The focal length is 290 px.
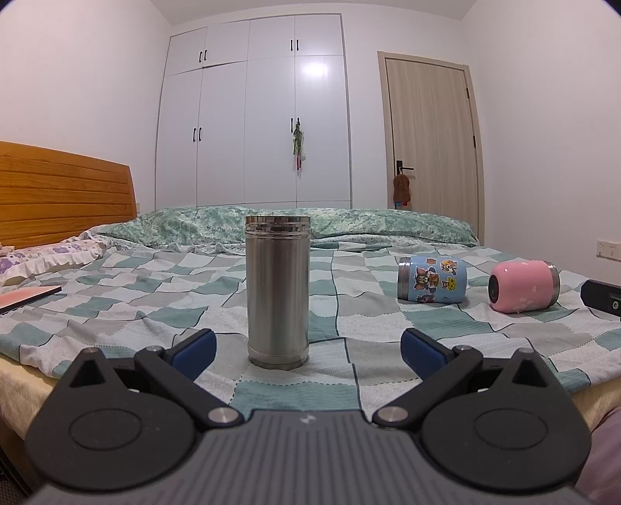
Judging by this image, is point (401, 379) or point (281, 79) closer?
point (401, 379)

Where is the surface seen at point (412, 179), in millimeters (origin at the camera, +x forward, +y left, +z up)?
(2243, -854, 663)

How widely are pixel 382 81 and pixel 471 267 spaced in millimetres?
2123

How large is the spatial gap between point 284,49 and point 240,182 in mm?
1313

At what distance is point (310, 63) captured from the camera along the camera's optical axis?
2.12 meters

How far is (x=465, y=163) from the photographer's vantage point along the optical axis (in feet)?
7.22

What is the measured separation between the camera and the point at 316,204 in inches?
90.44

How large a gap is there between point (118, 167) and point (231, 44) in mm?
1536

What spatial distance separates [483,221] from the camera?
226.7cm

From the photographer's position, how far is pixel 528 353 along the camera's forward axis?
7.7 centimetres

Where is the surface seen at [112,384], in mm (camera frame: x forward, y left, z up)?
(62, 55, -35)

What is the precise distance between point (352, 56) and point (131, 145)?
2.03 m

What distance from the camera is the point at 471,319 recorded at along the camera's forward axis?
1.203 feet

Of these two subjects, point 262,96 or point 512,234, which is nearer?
point 512,234

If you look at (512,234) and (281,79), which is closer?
(512,234)

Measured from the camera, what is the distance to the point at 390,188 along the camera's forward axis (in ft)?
7.42

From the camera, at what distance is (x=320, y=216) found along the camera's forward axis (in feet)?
3.91

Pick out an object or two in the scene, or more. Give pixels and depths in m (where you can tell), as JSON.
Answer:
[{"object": "tall steel cup", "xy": [278, 291], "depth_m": 0.264}, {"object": "checked bedspread", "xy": [155, 295], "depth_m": 0.534}, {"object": "flat pink book", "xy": [27, 297]}, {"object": "blue cup", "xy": [433, 284], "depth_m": 0.435}, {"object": "wooden headboard", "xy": [62, 202], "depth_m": 1.129}, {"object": "pink cup", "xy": [523, 285], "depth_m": 0.352}]
